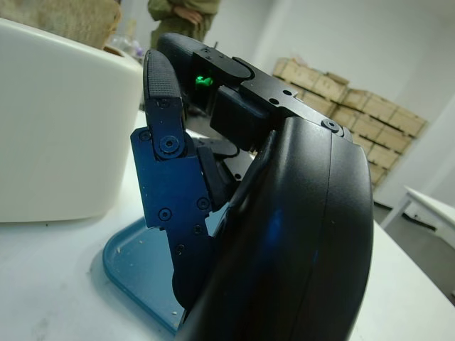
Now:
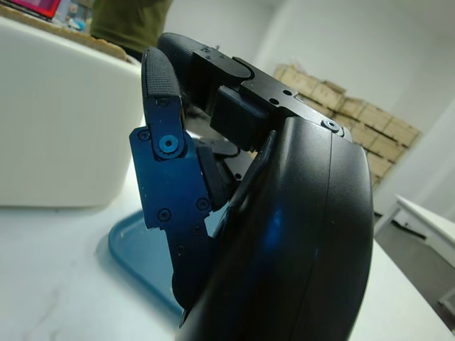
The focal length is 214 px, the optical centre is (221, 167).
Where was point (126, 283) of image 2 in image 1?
[123, 306]
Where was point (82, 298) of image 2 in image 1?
[74, 326]
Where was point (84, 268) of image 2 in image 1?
[76, 291]
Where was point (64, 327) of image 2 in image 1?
out of view
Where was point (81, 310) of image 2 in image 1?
out of view
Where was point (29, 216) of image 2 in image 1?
[16, 233]
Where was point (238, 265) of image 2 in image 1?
on the gripper
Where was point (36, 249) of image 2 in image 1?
[23, 271]
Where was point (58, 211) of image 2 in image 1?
[48, 226]
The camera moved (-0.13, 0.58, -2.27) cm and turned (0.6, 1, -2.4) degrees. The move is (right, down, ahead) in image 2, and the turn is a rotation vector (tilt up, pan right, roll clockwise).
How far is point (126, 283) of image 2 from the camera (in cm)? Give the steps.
Match in image 1: (123, 306)
Lens distortion: small
With the camera's turn undone = (123, 306) rotated by (-0.6, -1, 2.4) degrees = (112, 306)
Shift in y = 306 - 283 = 23 px
Pixels from centre = 306 - 167 = 139 px
Depth = (focal length * move down - pixels from centre * move ahead) / shift = (214 * 0.58 - 139 * (-2.27)) / 23 = (124.12 - (-315.53)) / 23 = 439.65 / 23 = 19.1 cm
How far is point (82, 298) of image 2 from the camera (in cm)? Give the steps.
Match in image 1: (74, 326)
Lens distortion: small
With the camera's turn undone = (74, 326) rotated by (-0.6, -1, 2.4) degrees = (61, 325)
Shift in y = 325 - 298 = 27 px
Pixels from centre = 325 - 167 = 158 px
Depth = (focal length * move down - pixels from centre * move ahead) / shift = (214 * 0.58 - 158 * (-2.27)) / 27 = (124.12 - (-358.66)) / 27 = 482.78 / 27 = 17.9 cm
